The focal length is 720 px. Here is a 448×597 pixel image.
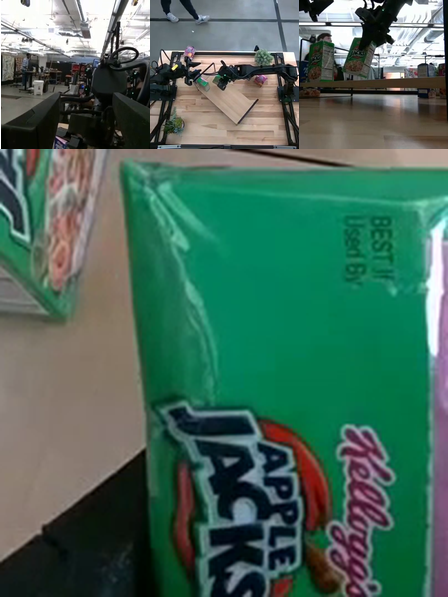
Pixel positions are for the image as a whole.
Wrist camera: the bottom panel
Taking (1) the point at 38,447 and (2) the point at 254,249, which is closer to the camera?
(2) the point at 254,249

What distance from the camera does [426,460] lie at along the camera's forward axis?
0.07m

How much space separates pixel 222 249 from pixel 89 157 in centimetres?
17.7

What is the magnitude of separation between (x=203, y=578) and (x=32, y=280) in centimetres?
14.6

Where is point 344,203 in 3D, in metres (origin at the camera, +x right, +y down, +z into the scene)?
(0.011, -0.016, 0.067)

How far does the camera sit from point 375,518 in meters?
0.07

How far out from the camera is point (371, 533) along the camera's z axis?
7.1 centimetres

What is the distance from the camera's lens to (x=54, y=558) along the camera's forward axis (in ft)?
0.23

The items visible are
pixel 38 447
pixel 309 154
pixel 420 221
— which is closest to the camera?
pixel 420 221

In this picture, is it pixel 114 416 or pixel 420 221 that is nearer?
pixel 420 221

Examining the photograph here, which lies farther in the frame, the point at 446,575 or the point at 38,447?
the point at 38,447

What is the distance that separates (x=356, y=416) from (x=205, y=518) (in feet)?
0.06

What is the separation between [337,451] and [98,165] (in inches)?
7.60

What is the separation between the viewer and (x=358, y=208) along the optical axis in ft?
0.22

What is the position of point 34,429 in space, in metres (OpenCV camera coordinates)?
(-0.059, 0.018, 0.227)

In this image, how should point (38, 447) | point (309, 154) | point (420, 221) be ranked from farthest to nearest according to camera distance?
point (309, 154), point (38, 447), point (420, 221)

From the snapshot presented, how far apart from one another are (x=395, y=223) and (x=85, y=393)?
0.569ft

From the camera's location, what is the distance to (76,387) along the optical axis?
22.9 centimetres

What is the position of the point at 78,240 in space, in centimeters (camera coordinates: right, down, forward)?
(-4.7, -4.3, 23.2)

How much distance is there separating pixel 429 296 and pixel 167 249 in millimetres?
25

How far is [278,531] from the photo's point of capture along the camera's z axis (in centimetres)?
7.1

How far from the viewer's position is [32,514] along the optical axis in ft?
0.72

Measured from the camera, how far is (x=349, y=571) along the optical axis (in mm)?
71
